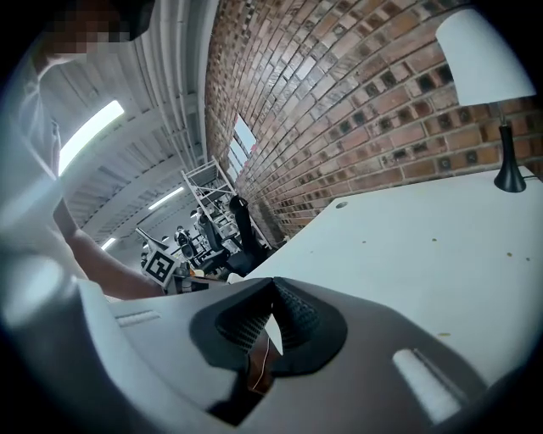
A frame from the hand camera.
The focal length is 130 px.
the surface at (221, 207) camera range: 2304 millimetres.
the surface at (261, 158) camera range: 1008 millimetres.
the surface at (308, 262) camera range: 332 millimetres.
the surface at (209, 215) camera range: 2027 millimetres.
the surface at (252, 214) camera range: 2260 millimetres.
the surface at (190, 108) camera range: 1408 millimetres.
